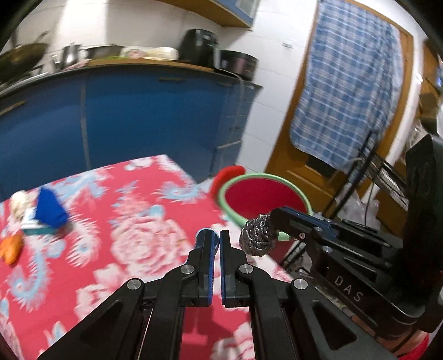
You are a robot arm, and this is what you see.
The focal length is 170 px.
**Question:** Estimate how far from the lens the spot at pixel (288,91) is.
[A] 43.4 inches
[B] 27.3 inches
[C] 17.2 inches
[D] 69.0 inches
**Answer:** A

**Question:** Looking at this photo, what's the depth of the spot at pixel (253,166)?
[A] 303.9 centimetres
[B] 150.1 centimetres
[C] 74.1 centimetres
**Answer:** B

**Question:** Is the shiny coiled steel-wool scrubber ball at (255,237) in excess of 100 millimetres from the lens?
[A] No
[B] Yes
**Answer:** B

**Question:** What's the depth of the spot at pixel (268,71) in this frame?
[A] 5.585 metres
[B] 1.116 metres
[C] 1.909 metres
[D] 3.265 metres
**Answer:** B

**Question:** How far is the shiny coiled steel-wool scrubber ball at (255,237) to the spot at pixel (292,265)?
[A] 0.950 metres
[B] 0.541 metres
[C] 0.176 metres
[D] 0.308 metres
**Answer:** B

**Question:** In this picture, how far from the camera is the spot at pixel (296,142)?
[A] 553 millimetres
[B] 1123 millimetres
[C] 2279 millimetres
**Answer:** B

